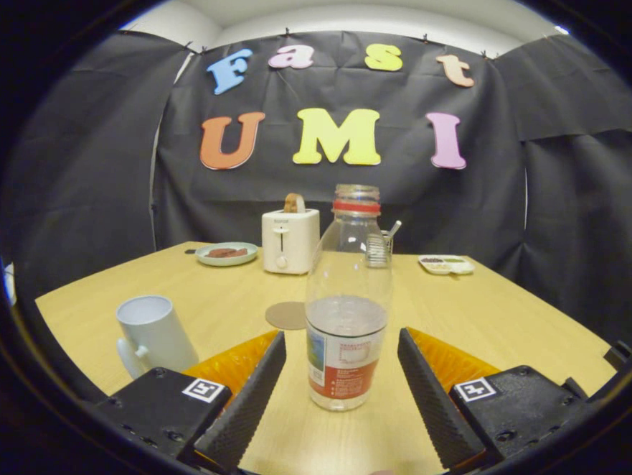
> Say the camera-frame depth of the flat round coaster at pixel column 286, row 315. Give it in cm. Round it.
37
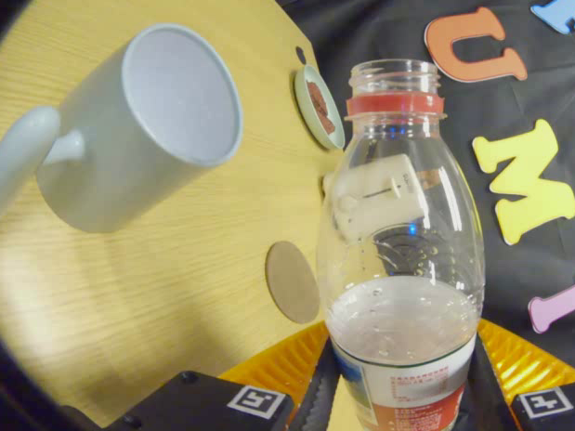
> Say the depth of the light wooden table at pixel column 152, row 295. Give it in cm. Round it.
19
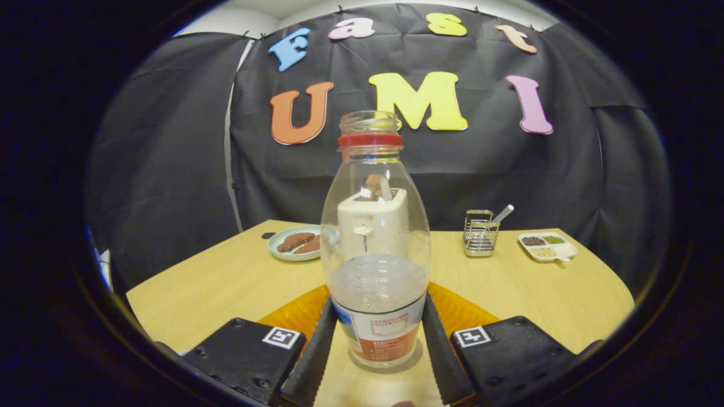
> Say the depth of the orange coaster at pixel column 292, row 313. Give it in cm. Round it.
10
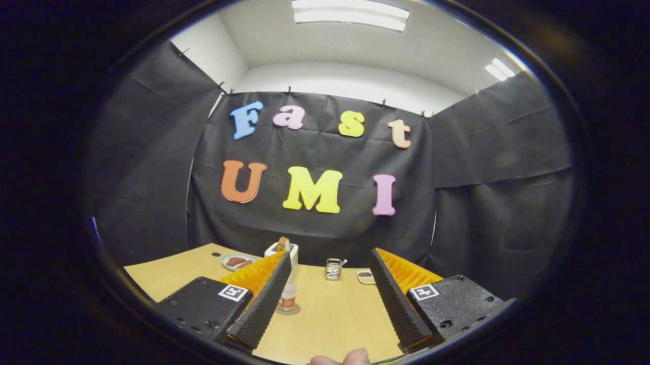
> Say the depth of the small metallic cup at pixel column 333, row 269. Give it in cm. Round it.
70
